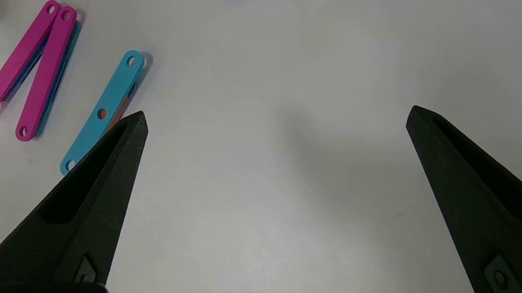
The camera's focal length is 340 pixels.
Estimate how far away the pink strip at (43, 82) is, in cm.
30.9
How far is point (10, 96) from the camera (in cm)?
32.6
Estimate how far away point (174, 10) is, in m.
0.29
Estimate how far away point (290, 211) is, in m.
0.24
